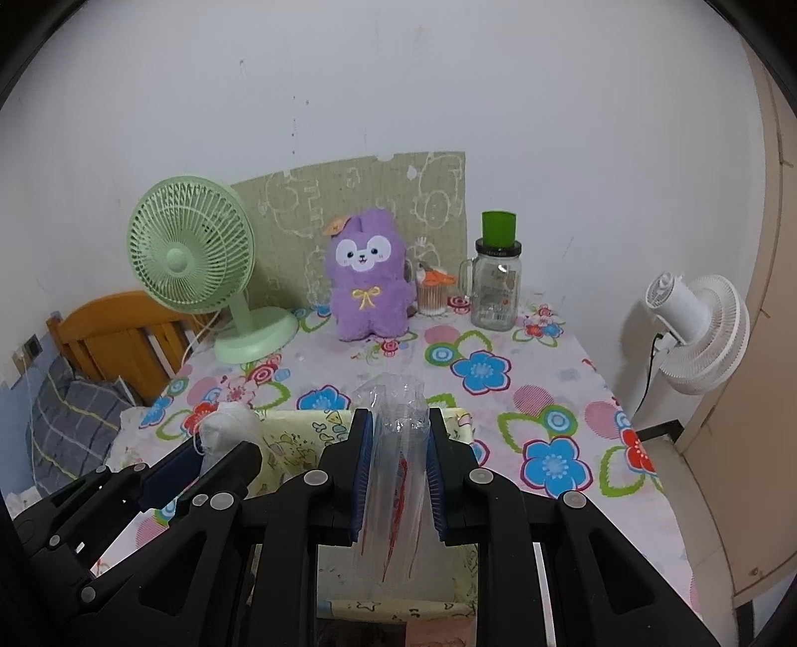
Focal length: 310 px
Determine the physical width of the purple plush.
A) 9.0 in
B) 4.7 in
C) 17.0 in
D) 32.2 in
B) 4.7 in
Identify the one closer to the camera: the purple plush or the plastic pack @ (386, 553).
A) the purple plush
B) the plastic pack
B) the plastic pack
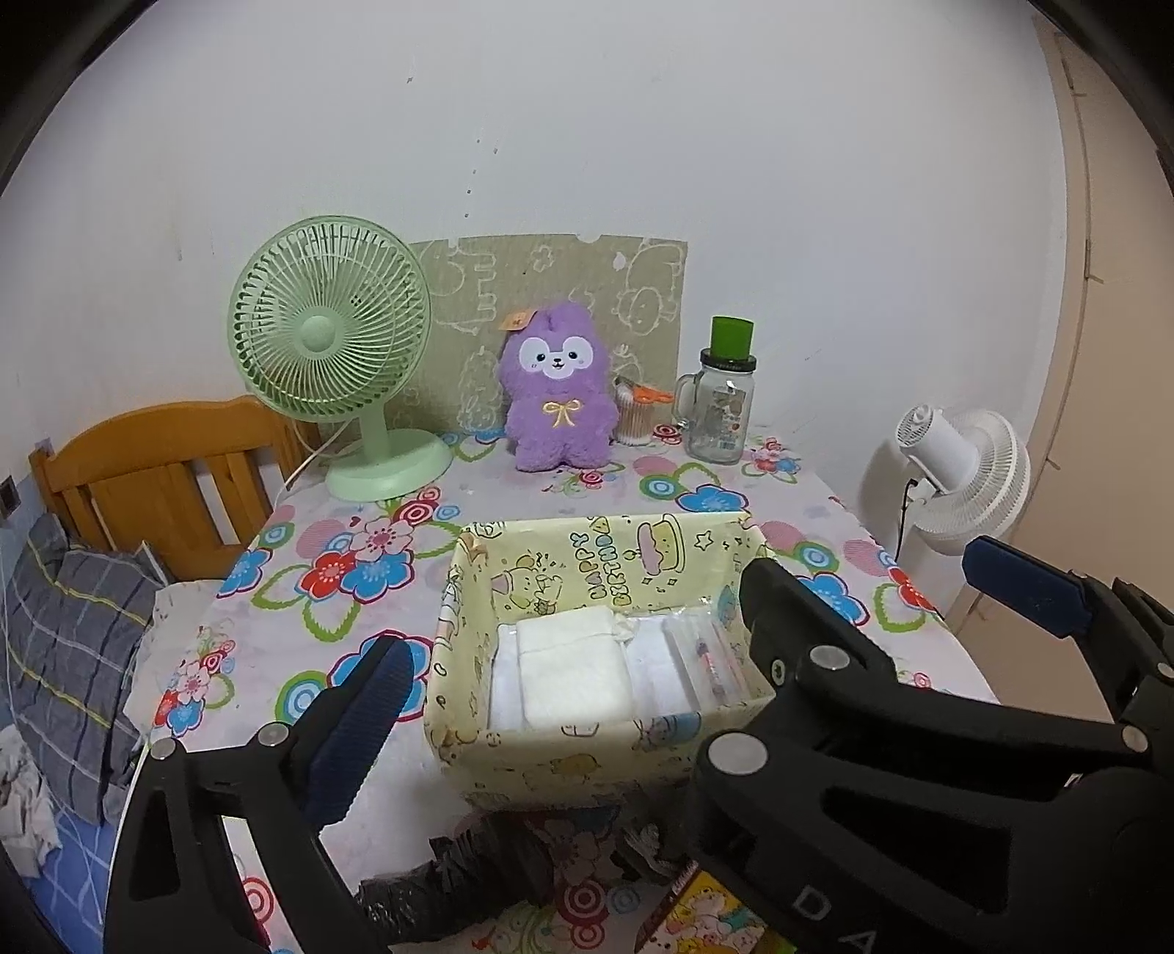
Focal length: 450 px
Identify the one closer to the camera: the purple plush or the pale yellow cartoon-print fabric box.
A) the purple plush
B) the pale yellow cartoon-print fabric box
B) the pale yellow cartoon-print fabric box
